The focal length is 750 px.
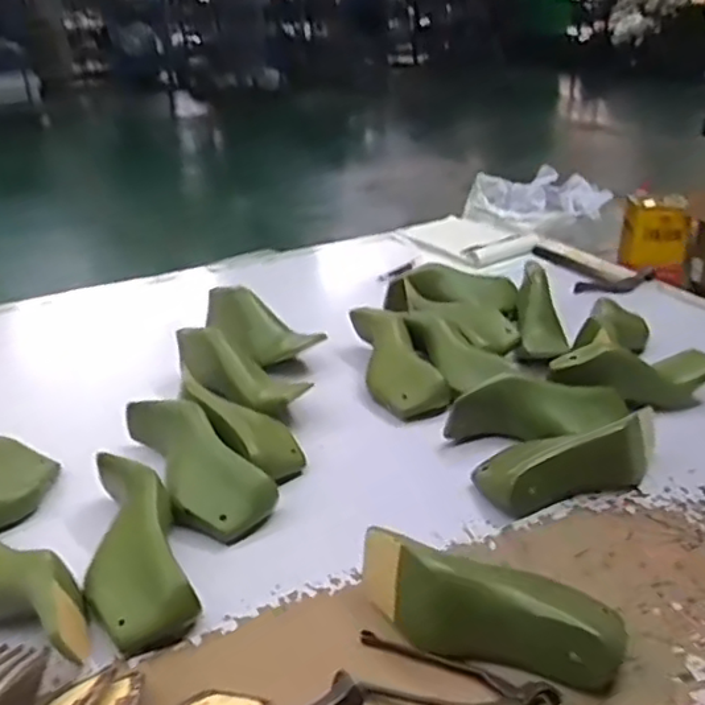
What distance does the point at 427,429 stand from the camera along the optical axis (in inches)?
36.12

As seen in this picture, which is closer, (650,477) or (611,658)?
(611,658)

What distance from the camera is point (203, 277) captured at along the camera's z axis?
1.426 meters

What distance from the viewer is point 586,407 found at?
88.3 cm

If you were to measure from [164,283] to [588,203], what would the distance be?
1.050 meters

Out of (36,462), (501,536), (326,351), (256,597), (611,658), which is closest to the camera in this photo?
(611,658)

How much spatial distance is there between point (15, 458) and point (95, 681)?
0.354 meters

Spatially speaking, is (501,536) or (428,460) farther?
(428,460)

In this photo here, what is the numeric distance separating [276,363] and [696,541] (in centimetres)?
59.7

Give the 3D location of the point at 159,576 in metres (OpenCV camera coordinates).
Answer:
(-0.169, 0.195, 0.657)

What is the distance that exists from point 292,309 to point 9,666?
108.6cm

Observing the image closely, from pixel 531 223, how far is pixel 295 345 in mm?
888

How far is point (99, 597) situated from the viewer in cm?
65.0

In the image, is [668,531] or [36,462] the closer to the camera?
[668,531]

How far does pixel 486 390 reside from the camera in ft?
2.818

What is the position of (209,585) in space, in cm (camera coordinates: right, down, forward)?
(-13.4, 21.8, 70.3)

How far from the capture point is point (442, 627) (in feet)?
2.002

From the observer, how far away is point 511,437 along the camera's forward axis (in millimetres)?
871

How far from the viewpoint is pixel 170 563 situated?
26.36 inches

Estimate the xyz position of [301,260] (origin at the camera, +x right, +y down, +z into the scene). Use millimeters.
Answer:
(-108, -194, 1595)

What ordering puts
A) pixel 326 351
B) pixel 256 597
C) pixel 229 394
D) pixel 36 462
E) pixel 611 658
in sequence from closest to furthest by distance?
pixel 611 658
pixel 256 597
pixel 36 462
pixel 229 394
pixel 326 351

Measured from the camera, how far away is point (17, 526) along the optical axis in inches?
31.13

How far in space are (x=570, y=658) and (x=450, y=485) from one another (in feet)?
0.886
